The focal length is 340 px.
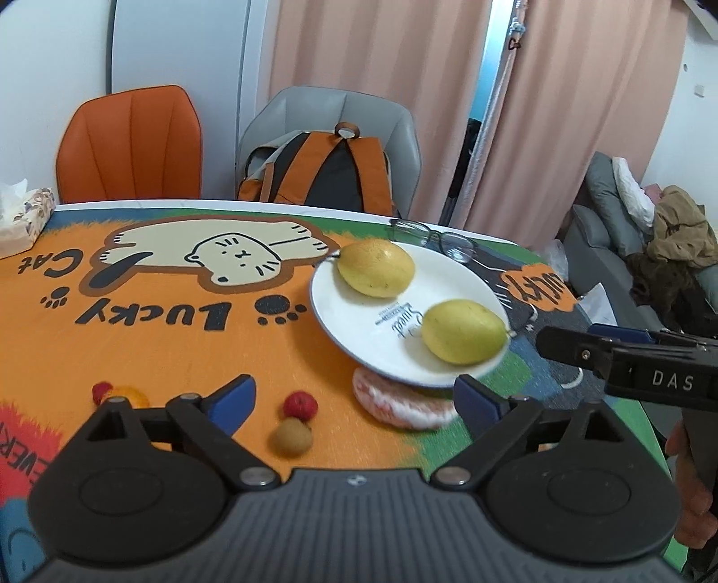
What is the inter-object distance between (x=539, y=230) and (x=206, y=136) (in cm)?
188.8

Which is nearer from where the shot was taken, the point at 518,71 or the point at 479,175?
the point at 518,71

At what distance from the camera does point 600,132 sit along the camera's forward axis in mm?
1417

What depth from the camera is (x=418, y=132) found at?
1424 millimetres

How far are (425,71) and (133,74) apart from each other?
1.190 meters

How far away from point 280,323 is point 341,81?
1341 mm

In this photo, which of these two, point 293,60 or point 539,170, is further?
point 539,170

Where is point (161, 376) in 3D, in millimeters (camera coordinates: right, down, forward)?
(-169, 67, 249)

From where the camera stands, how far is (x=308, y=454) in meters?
0.228

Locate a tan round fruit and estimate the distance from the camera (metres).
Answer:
(293,437), 0.217 metres

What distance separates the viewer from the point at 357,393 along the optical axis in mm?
265

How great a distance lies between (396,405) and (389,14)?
1.528 metres

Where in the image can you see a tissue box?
(27, 215)

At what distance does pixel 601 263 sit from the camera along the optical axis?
4.871ft

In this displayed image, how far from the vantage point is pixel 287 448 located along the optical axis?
215mm

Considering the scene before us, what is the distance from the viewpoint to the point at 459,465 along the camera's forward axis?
6.3cm

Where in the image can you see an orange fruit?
[133, 395]

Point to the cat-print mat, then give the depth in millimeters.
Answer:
(148, 340), 274 millimeters

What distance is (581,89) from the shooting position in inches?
48.07

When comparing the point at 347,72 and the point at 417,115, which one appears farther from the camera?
the point at 417,115

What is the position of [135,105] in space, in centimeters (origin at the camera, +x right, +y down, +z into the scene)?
(-67.4, -59.4, 72.7)

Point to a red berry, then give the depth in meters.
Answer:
[101,391], 0.199 meters
